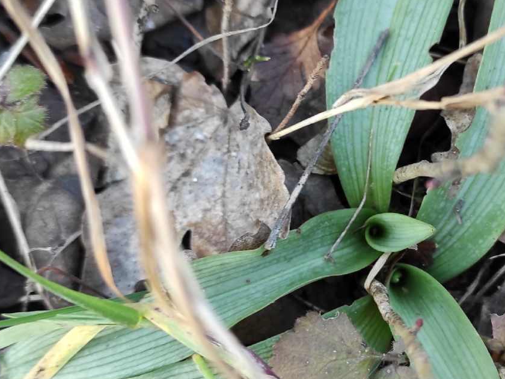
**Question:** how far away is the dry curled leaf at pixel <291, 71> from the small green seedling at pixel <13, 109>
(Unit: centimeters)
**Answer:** 5.4 centimeters

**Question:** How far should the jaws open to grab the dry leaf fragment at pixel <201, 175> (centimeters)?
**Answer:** 4.2 centimeters

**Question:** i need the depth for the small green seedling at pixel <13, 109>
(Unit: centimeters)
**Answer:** 16.6 centimeters

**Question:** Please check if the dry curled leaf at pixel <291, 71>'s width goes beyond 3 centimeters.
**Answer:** no

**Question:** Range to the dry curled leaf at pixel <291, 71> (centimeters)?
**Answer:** 17.8 centimeters

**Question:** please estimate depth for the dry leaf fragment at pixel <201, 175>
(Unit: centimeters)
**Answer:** 17.0 centimeters

